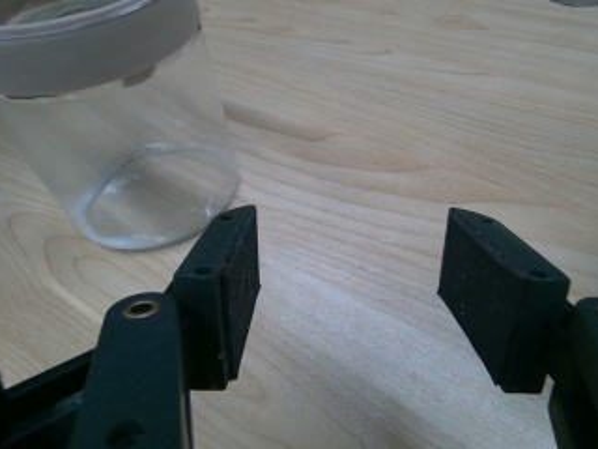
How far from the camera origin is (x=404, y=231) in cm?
17.2

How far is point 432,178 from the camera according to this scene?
19.2 centimetres

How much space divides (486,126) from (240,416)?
18.5 centimetres

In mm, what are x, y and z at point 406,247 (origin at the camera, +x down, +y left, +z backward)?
(10, -45, -167)

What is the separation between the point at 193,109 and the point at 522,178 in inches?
5.90

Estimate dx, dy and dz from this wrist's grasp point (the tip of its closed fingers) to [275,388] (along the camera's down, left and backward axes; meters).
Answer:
(0.047, 0.021, -0.022)

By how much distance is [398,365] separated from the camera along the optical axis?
0.14 metres

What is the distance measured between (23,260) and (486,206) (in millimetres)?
204

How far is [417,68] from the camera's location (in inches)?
10.09

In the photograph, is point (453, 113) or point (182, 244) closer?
point (182, 244)

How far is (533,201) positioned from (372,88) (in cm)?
11.6

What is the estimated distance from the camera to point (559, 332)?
67 mm

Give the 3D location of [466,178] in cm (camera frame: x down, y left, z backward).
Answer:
(-2.2, -8.0, -19.0)

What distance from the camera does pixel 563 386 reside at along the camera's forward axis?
0.07 m

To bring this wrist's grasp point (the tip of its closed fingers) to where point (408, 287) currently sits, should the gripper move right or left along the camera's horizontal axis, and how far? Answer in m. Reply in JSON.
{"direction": "right", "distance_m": 0.028}

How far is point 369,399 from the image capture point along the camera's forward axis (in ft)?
0.42

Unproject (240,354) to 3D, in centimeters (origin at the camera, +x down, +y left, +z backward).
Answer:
(2.7, 1.2, -8.4)

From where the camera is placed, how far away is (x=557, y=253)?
0.518 feet

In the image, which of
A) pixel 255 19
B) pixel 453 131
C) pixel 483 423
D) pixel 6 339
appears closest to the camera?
pixel 483 423

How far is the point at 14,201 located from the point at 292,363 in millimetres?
166

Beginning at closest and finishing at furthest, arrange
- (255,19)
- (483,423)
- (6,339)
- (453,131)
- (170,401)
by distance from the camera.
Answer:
1. (170,401)
2. (483,423)
3. (6,339)
4. (453,131)
5. (255,19)

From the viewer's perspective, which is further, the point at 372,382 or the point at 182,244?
the point at 182,244

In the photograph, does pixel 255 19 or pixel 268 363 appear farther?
pixel 255 19

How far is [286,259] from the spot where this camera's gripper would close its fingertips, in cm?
6.0

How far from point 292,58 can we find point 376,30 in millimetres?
70

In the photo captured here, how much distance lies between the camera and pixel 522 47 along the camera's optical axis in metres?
0.26

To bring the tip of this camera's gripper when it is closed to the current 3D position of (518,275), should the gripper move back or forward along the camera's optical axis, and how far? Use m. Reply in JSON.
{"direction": "back", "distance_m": 0.042}
